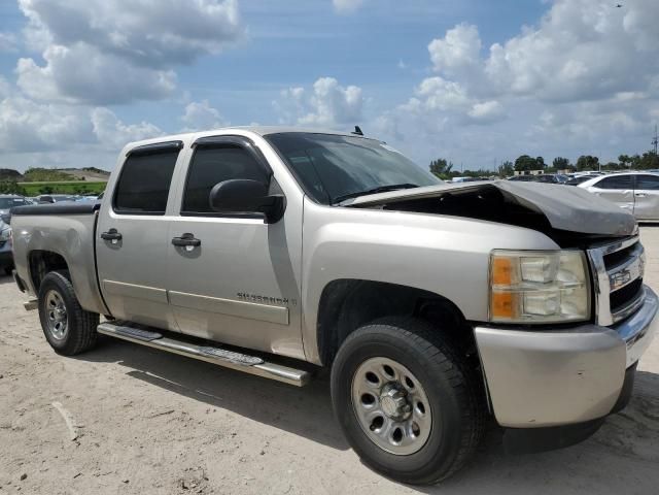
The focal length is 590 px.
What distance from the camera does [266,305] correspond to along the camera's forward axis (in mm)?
3668

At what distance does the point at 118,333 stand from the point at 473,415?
3.12 meters

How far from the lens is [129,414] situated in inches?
167

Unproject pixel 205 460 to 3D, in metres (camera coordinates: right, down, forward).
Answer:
(-0.74, 1.26, 3.48)

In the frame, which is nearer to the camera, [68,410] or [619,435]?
[619,435]

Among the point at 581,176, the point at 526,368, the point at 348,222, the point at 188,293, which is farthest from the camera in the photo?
the point at 581,176

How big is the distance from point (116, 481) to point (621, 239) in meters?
3.06

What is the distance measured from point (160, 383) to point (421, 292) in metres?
2.77

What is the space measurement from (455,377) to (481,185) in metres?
0.95

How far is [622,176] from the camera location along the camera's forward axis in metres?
16.0

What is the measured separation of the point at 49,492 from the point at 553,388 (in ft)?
8.84

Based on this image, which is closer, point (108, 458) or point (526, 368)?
point (526, 368)

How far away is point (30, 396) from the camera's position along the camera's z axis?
4621 millimetres

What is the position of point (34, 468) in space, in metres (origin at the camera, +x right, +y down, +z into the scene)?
(-1.75, 1.31, 3.47)

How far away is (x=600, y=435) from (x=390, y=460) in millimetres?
1407

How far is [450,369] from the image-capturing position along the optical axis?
2844 mm

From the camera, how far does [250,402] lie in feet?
14.3

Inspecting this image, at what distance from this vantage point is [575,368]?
2.60 meters

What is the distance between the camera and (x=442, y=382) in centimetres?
283

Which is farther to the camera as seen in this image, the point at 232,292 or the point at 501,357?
the point at 232,292

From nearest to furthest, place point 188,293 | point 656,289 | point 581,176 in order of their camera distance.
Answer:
point 188,293 → point 656,289 → point 581,176

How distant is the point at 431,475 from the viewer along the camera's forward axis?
2979mm

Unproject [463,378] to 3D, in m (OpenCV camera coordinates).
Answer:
(0.65, 0.64, 2.85)
